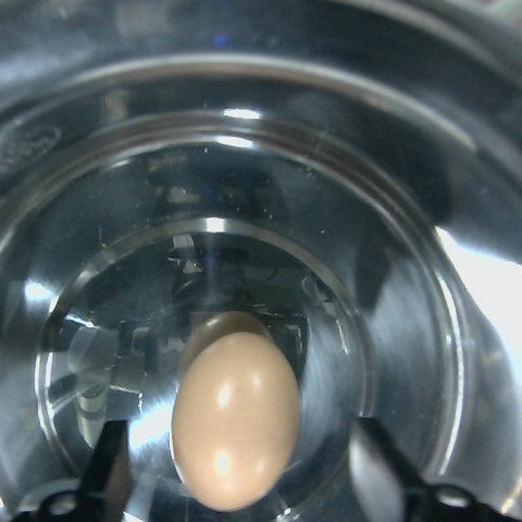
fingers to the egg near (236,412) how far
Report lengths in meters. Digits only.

0.014

